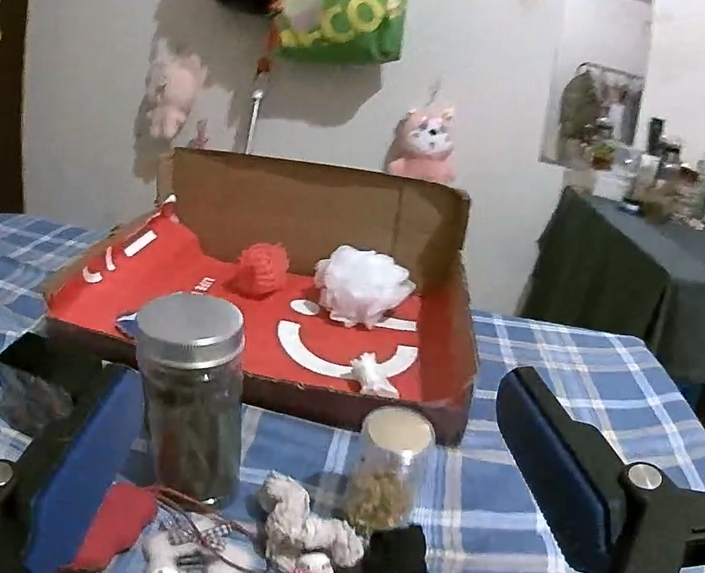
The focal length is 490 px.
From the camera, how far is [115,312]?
1.437ft

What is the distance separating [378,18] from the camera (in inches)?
41.22

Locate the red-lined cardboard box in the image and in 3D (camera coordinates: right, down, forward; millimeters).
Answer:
(436,222), at (97, -72, 561)

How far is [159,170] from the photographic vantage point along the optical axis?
1.818 feet

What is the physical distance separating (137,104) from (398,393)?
1.390 meters

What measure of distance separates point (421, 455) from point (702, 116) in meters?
1.539

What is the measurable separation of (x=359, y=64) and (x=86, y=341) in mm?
1045

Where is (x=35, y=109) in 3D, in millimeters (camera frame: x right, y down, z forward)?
(-1147, -622, 1439)

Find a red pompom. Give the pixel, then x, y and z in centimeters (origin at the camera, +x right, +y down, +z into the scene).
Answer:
[259,269], at (-9.7, -1.8, 51.0)

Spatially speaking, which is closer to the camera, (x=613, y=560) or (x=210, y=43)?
(x=613, y=560)

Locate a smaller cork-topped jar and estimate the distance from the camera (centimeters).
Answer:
(392, 466), 25.2 centimeters

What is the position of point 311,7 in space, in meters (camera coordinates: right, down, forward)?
(-0.091, -0.674, 1.061)

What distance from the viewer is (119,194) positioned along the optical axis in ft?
5.013

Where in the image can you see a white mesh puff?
(360, 281)

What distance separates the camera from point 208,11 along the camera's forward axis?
1257 mm

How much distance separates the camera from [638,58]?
1163mm

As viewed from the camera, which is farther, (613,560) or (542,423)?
(542,423)

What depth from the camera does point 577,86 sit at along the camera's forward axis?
1228mm

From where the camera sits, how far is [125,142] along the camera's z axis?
1.454m

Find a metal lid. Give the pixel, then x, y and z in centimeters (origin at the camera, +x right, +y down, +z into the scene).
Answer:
(190, 326), at (-8.1, 2.1, 23.9)

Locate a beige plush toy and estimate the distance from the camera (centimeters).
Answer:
(301, 522), 24.6 centimeters

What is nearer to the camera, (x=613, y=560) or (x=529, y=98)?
(x=613, y=560)

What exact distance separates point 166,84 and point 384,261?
109.0cm
